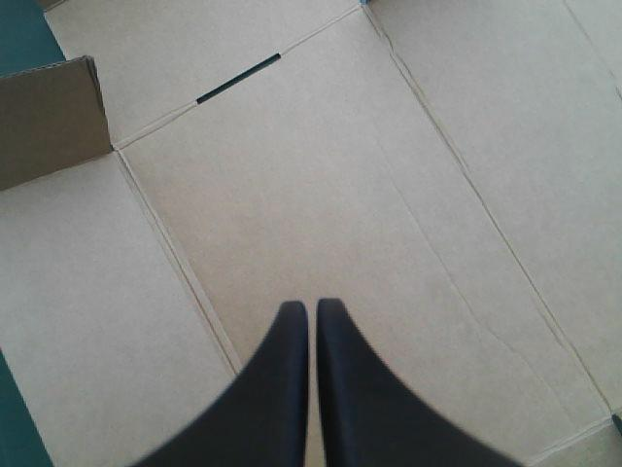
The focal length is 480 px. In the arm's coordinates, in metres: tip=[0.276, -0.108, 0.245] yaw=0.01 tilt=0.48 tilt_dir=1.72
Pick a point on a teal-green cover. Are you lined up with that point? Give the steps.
Teal-green cover: at (29, 46)
Going straight down, the gripper lands at: (330, 291)
Offset right in the image ≈ -0.196 m
Offset up in the image ≈ 0.167 m
Image right, in the arm's axes = (cos(yaw), sin(yaw)) = (cos(0.01), sin(0.01)) = (1.000, 0.010)
Image up, in the arm's axes = (-sin(yaw), cos(yaw)) = (-0.010, 1.000)
Move = offset right × image right + offset up × image up = -0.196 × (1.000, 0.010) + 0.167 × (-0.010, 1.000) = (-0.198, 0.165) m
New position = tip + move = (0.276, -0.108) + (-0.198, 0.165) = (0.078, 0.057) m
Length of the move = √((-0.198)² + 0.165²) = 0.258 m
Lined up (within 0.02 m)? 0.258 ≥ 0.02, so no
